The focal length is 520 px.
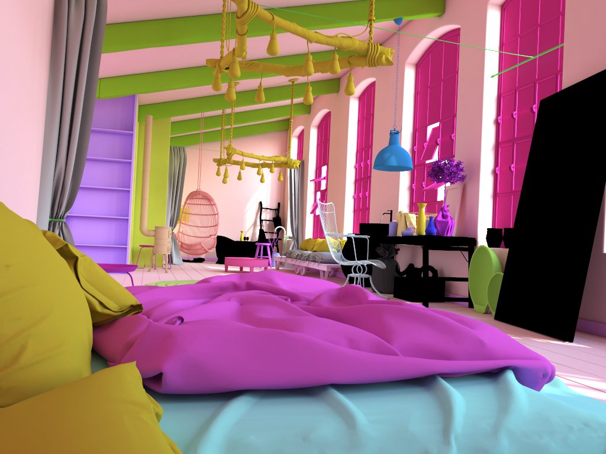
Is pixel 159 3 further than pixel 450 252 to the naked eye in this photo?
No

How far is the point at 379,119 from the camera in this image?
29.3 ft

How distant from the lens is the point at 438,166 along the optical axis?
6.22 m

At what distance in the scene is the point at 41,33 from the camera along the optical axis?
3773 millimetres

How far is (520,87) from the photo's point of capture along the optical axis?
19.2 ft

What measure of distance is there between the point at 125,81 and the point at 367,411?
295 inches

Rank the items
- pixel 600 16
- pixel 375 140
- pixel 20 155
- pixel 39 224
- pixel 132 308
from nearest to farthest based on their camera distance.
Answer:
pixel 132 308 → pixel 20 155 → pixel 39 224 → pixel 600 16 → pixel 375 140

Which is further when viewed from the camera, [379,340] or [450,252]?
[450,252]

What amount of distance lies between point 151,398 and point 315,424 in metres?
0.42

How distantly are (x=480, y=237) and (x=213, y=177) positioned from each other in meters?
9.57

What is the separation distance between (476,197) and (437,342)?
4.70 meters

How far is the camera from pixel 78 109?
163 inches

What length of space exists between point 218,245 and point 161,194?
278 cm

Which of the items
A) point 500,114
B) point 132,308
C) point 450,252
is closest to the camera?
point 132,308

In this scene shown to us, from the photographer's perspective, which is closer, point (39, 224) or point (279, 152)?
point (39, 224)

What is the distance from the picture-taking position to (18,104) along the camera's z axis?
3220 millimetres

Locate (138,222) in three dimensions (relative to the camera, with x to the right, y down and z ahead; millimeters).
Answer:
(-3359, -215, 10735)

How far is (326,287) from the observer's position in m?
3.18

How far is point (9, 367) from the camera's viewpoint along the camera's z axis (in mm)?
1162

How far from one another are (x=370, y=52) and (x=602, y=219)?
96.4 inches

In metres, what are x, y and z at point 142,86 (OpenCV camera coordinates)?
(-2.41, -2.21, 7.90)

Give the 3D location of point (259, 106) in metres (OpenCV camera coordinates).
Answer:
(-1.01, -2.95, 12.18)

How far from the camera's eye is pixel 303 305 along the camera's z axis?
7.35 ft
